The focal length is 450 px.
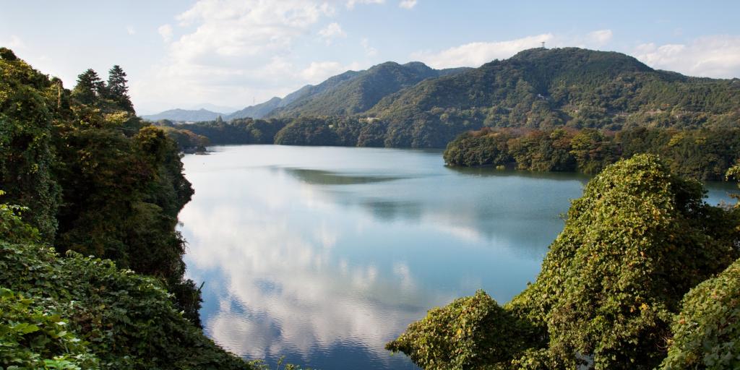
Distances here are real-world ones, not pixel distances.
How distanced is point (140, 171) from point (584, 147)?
48280mm

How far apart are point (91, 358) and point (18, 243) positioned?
2.80 meters

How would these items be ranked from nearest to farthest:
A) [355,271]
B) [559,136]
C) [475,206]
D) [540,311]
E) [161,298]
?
[161,298] → [540,311] → [355,271] → [475,206] → [559,136]

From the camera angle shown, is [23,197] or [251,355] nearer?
[23,197]

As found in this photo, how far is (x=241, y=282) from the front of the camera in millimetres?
15023

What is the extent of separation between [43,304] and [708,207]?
914 cm

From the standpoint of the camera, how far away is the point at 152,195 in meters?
18.9

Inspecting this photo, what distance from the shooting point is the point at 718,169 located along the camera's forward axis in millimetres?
40375

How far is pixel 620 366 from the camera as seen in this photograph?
6.07 m

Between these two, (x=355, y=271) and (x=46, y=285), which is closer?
(x=46, y=285)

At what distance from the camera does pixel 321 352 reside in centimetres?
1043

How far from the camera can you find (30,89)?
9.16 m

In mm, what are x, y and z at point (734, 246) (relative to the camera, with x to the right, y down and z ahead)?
(5671, 961, 7047)

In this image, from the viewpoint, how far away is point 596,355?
20.0 feet

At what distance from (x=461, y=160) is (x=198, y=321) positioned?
160 feet

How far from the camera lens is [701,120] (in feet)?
218

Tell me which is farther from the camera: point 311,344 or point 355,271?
point 355,271

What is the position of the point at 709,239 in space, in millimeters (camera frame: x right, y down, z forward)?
(5029, 809, 6715)

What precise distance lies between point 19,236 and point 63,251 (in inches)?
188

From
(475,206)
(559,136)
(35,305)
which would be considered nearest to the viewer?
(35,305)

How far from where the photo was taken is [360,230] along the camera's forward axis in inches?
854

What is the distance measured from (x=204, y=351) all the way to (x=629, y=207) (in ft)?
20.2

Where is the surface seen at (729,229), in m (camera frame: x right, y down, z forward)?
(5.70, 0.71, 7.19)
